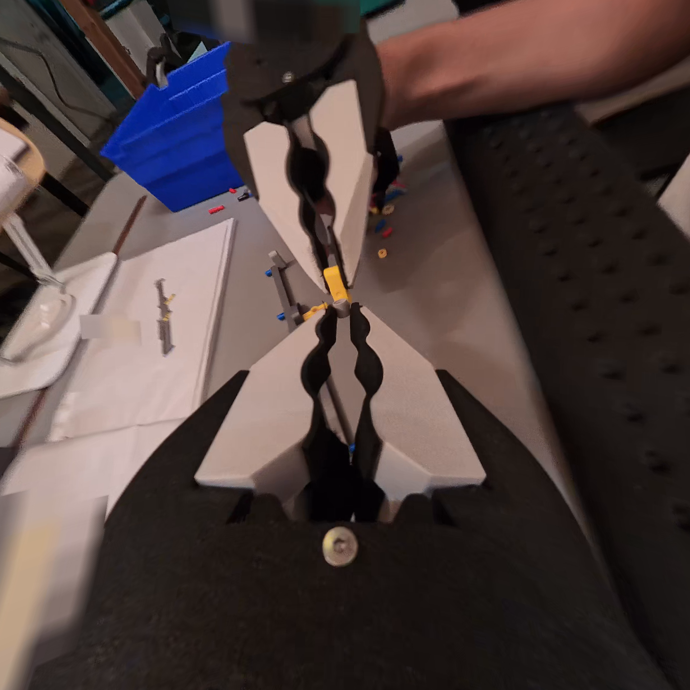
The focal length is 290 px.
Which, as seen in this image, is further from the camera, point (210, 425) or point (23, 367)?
point (23, 367)

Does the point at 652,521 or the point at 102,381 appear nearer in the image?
the point at 652,521

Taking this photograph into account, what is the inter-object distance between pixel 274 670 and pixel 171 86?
690 millimetres

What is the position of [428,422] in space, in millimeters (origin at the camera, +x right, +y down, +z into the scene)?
(23, 21, 78)

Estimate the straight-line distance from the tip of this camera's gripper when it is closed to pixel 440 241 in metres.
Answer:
0.15

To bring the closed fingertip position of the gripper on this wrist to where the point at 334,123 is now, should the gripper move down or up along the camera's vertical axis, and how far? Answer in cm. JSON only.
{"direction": "up", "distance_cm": 9.7}

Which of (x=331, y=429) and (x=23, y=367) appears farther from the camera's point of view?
(x=23, y=367)

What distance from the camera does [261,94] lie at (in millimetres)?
154

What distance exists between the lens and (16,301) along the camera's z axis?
1827 mm

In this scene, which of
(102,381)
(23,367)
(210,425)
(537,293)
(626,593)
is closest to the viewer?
(210,425)

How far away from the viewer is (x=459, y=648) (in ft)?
0.13

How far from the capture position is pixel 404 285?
0.789ft

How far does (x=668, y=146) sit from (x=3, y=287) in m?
3.23

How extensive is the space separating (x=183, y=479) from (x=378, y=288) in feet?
0.69

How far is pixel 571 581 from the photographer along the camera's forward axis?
49 mm

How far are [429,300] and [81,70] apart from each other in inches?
262.71

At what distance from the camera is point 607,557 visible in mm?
126

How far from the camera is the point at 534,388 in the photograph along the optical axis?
0.566 feet

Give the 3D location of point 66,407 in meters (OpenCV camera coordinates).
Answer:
(-0.298, 0.067, 0.310)

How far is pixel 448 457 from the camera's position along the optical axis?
6.9cm

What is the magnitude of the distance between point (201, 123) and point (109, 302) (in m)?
0.26

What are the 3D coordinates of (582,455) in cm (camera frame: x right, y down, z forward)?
(11.4, 5.3, 14.0)

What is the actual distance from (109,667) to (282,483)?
3.4cm

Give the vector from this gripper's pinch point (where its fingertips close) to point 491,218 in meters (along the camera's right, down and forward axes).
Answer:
(0.114, -0.084, 0.073)

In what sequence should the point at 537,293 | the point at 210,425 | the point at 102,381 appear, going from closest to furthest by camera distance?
the point at 210,425 → the point at 537,293 → the point at 102,381

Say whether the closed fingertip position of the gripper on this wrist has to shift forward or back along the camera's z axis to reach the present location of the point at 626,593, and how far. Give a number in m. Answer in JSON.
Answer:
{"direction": "back", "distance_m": 0.036}

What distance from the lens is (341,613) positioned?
0.139ft
